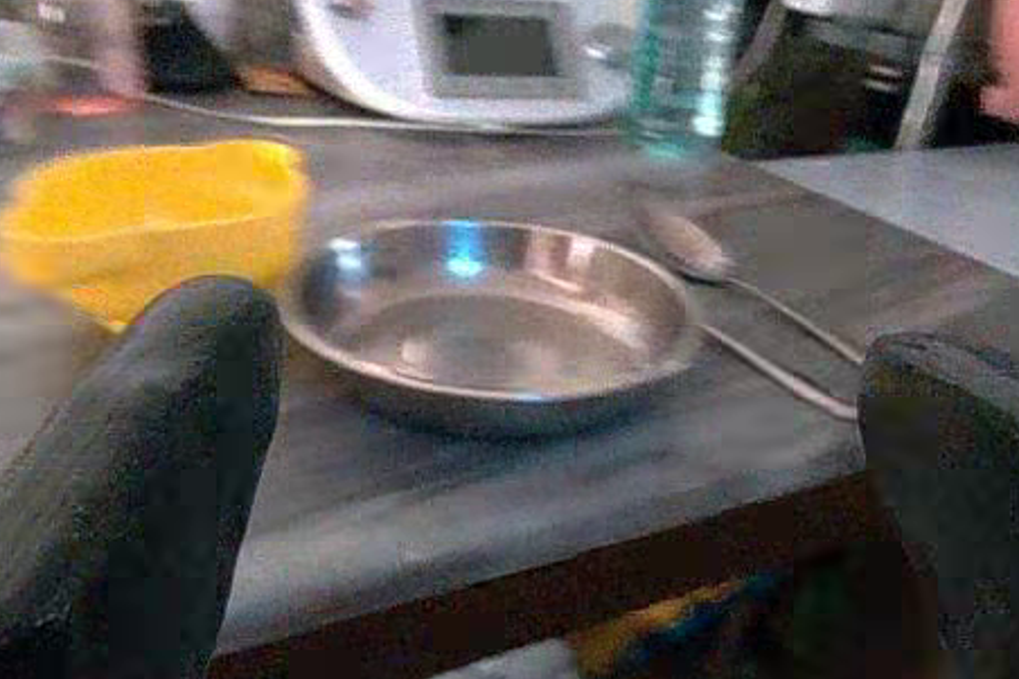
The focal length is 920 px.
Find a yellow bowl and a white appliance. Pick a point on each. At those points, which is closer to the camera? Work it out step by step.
Yellow bowl: at (107, 244), depth ≈ 30.3 cm
White appliance: at (418, 30), depth ≈ 66.4 cm
Depths: 30.3 < 66.4
Closer: yellow bowl
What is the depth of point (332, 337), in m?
0.35
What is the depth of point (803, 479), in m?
0.33
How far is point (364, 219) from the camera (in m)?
0.50
